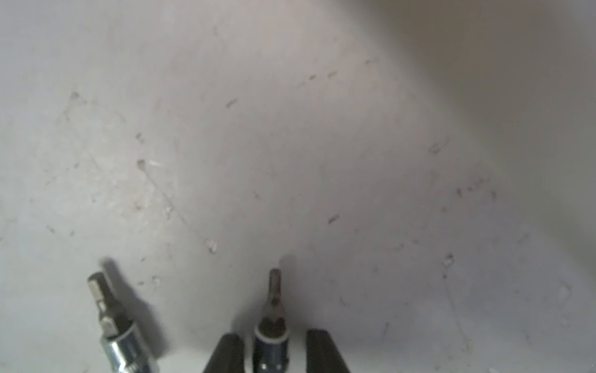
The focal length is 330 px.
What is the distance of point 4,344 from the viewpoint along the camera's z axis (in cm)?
9.5

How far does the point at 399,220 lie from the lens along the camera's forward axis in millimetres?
91

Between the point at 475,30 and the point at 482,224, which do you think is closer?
the point at 475,30

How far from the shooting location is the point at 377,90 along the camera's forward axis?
0.079 m

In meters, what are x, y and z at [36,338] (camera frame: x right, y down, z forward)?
(-0.079, 0.042, 0.095)

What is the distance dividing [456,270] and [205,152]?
0.250ft

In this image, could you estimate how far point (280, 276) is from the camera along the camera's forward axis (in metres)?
0.093

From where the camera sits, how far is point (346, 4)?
70 mm

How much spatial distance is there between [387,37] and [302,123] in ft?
0.086

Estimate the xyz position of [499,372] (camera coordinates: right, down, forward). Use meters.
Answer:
(0.063, 0.054, 0.112)

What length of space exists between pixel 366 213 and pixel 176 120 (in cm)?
5.4

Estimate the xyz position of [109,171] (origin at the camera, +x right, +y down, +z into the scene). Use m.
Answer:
(-0.049, -0.004, 0.080)

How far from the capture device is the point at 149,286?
0.092 metres

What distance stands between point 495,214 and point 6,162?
128mm

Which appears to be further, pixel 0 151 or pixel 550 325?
pixel 550 325

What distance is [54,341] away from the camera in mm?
96

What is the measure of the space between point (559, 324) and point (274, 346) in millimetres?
86

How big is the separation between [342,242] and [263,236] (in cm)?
2.2

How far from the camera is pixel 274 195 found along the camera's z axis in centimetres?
8.6

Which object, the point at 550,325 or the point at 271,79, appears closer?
the point at 271,79

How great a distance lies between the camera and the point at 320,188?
0.284ft
